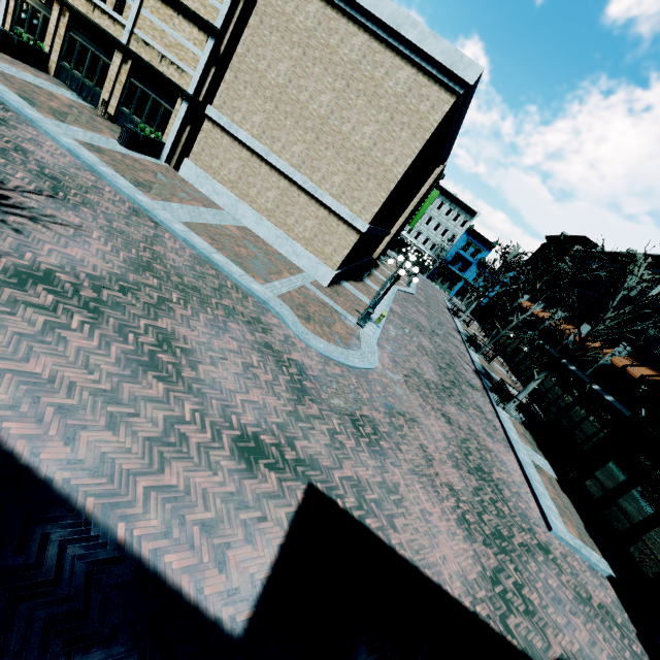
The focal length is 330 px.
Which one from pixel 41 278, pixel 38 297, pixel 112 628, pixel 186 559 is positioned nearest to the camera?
pixel 112 628

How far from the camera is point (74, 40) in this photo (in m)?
16.3

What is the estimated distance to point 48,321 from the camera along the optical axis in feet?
17.7

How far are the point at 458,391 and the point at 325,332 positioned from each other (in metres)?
8.18

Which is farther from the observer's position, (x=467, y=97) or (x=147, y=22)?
(x=147, y=22)

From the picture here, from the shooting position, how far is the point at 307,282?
15047 millimetres

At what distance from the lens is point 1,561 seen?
3059mm

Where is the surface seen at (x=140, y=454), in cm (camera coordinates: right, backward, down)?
(-263, -459, 173)

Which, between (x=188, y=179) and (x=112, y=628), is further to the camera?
(x=188, y=179)

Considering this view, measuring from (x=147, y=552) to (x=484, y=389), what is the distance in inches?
762

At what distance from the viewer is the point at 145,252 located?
29.4 ft

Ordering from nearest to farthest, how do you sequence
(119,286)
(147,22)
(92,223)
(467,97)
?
(119,286) → (92,223) → (467,97) → (147,22)

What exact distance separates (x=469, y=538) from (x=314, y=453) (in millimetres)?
4224

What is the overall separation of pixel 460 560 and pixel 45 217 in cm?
1173

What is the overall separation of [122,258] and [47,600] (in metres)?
7.02

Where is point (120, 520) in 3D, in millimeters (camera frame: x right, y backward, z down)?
(-2448, -3850, 2220)

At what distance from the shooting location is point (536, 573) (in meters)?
7.94

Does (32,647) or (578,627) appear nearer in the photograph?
(32,647)

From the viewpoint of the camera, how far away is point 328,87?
14.0 m

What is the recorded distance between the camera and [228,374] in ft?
22.9

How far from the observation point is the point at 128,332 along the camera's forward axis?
6254mm

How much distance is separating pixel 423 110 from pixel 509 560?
605 inches

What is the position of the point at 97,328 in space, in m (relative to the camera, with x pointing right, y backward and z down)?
(-4.15, -5.89, -0.03)
